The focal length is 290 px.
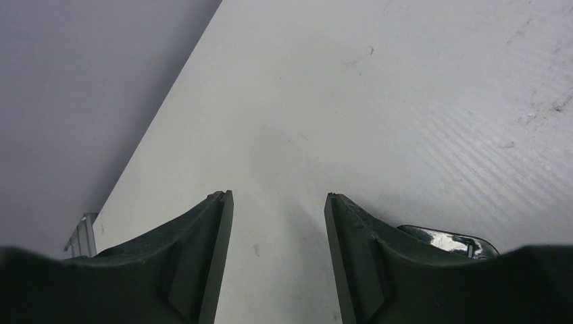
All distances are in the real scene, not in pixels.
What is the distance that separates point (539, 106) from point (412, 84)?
0.180 ft

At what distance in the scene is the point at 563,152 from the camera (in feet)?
0.372

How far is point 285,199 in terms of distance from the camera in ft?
0.648

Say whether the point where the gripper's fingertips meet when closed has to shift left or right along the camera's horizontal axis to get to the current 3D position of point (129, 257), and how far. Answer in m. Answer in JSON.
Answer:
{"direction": "left", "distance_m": 0.033}

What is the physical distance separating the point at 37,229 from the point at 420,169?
50.8cm

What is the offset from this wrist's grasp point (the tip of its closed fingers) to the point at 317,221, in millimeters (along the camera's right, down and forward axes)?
(23, 18, 29)

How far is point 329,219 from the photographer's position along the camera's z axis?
0.144m

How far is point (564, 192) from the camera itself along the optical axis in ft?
0.365

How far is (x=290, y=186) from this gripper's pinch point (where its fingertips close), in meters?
0.047

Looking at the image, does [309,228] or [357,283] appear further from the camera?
[309,228]

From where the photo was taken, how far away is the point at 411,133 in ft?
0.500

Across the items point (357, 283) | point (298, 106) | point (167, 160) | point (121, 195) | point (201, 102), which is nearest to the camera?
point (357, 283)

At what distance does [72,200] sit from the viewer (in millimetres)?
412

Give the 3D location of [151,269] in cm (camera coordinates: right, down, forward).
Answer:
(-2.8, 2.2, 6.1)

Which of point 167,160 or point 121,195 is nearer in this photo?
point 167,160

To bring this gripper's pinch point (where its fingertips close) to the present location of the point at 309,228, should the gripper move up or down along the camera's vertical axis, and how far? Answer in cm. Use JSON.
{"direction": "down", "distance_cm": 2.3}

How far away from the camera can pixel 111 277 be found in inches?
1.83

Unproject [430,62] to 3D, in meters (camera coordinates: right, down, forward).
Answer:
(0.076, -0.052, 0.152)

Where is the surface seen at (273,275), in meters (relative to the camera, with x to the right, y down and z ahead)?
(-0.007, 0.075, 0.192)

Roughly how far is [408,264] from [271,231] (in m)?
0.149

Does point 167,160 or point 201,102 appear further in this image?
point 167,160

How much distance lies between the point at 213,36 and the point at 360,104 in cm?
18.9

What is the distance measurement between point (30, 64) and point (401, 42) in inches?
13.21

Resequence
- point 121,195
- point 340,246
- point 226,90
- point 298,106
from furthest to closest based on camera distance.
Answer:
point 121,195 > point 226,90 > point 298,106 > point 340,246

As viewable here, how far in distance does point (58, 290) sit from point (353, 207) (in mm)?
97

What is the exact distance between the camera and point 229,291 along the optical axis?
0.215 m

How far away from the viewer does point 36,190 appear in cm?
37.4
